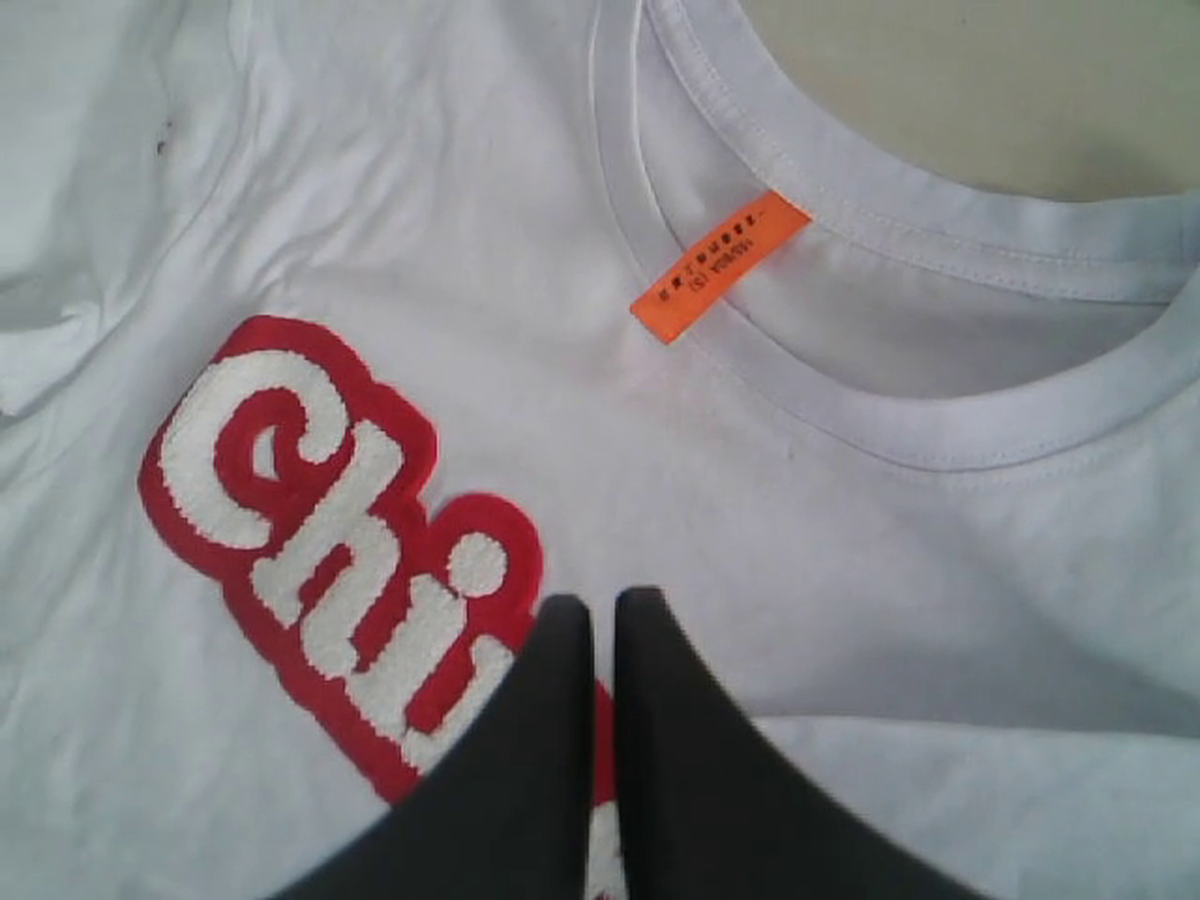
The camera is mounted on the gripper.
[request] If the white T-shirt at [902, 482] were slid sideways to the nearer side edge of the photo, which edge would it reach, left or right?
[reply] right
[request] To centre the white T-shirt at [902, 482] by trimming the frame, which side should I trim, right or left?
[reply] left
